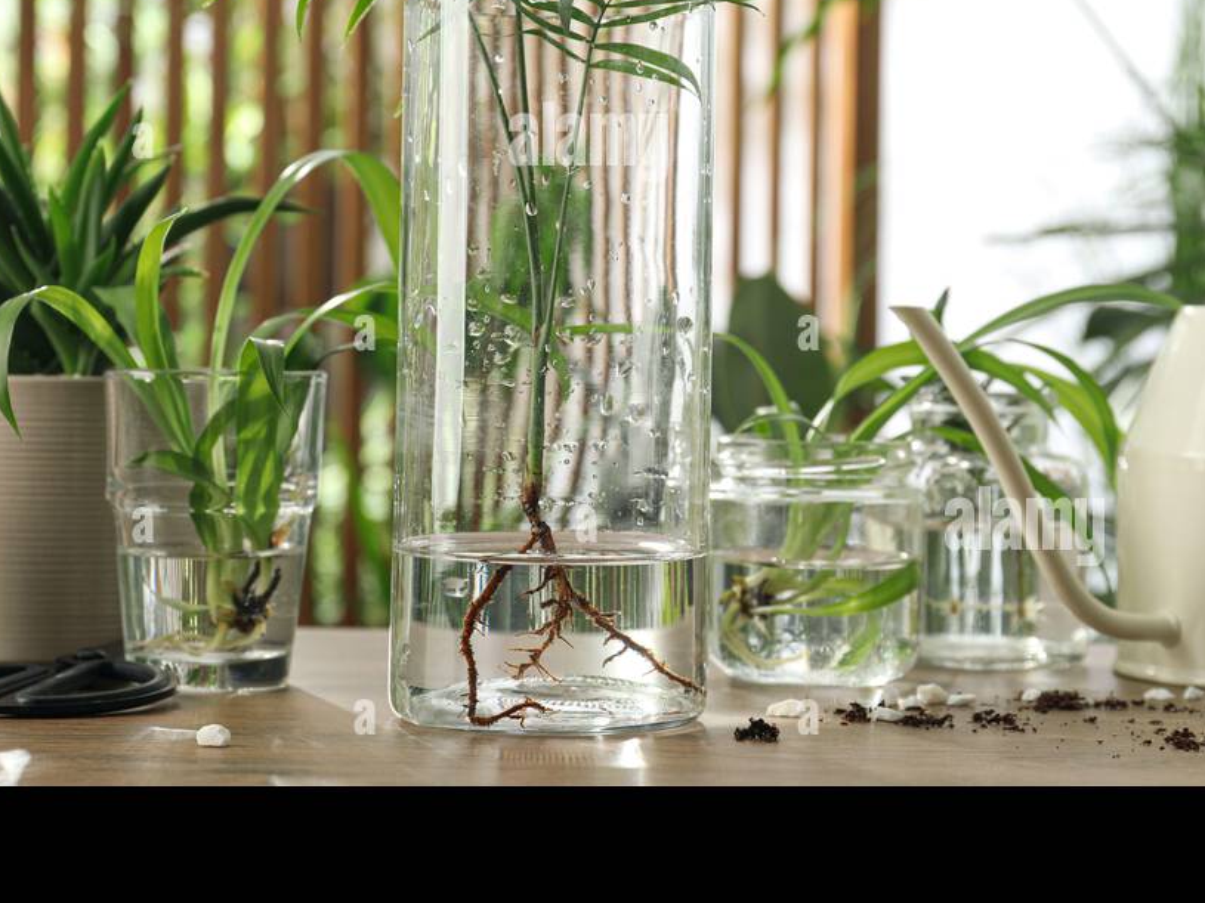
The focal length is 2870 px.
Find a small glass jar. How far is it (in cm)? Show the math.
Location: (212, 519)
Edge pixels: (209, 368), (216, 687)
Size in the image = √((216 - 209)² + (687 - 368)²) = 319 px
Real size ≈ 10.7 cm
Depth = focal length · real size / size in the image = 2870 · 10.7 / 319 = 96.3 cm
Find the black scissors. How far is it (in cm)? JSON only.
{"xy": [31, 687], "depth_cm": 92.0}
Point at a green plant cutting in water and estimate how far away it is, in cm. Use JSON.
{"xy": [510, 95], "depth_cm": 90.5}
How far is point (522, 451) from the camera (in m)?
0.89
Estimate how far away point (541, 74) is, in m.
0.91
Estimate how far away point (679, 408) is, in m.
0.91
